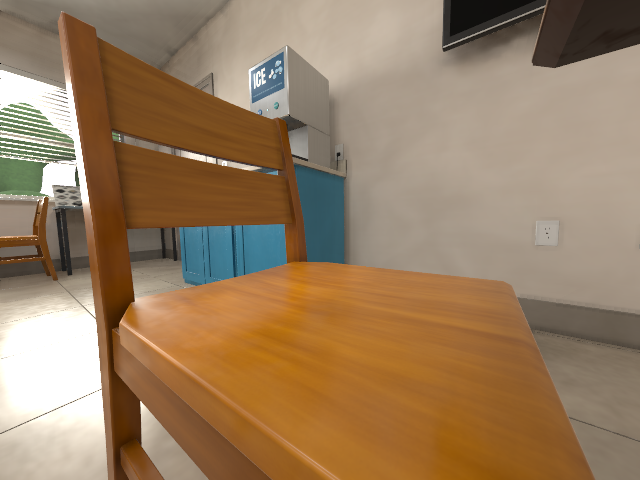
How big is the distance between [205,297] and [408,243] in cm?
136.5

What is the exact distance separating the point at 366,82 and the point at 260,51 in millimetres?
1233

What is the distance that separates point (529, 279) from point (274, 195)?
1.334 m

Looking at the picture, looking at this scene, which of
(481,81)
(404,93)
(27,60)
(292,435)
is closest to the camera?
(292,435)

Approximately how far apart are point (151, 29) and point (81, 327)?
3.300 meters

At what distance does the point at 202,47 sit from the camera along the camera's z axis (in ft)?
8.798

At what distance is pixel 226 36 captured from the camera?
7.904 feet

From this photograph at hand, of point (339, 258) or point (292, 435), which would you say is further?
point (339, 258)

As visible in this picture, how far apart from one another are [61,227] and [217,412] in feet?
13.109

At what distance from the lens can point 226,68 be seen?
2.450 metres

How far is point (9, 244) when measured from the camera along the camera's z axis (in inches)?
82.12

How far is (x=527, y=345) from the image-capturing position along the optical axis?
19.5cm

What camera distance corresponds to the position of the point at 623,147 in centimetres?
95.3

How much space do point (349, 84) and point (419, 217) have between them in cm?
106.7

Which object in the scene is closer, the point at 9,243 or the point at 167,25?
the point at 9,243

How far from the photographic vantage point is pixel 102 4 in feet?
7.744

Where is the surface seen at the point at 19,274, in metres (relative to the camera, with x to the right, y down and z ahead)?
(-3.323, 0.381, 2.559)

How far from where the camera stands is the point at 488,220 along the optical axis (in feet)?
4.052

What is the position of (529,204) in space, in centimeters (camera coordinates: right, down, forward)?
(102.8, -17.4, 113.5)

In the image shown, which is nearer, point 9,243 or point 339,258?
point 339,258

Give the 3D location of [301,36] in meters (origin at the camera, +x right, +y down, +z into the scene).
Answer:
(-0.148, -1.630, 1.854)

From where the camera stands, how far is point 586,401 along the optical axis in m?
0.699

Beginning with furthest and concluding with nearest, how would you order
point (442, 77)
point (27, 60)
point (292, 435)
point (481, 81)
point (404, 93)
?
point (27, 60) > point (404, 93) > point (442, 77) > point (481, 81) > point (292, 435)
